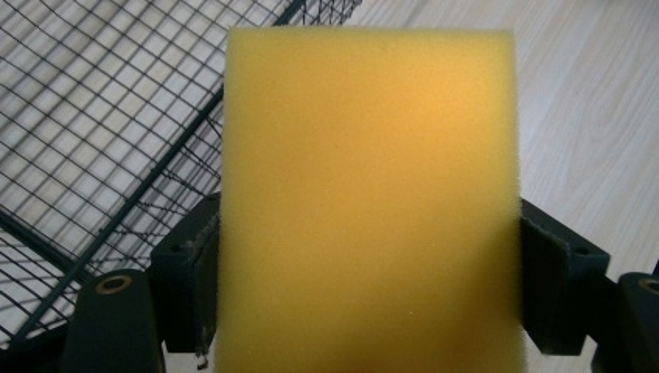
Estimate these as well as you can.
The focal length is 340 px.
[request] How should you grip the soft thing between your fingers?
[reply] Gently, without squashing it
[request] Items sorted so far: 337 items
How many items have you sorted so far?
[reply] 337 items
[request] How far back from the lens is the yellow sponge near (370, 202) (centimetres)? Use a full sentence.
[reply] From where the picture was taken, the yellow sponge near (370, 202) is about 7.6 centimeters away.
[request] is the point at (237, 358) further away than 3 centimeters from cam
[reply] Yes
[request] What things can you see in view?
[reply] I can see a yellow sponge block between my gripper's fingers, a dark wire-mesh basket and a pale wood-grain surface.
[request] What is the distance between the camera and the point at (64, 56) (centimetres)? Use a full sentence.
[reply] Looking through the camera, the point at (64, 56) is about 20.0 centimeters away.
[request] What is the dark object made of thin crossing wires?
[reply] A wire-mesh basket
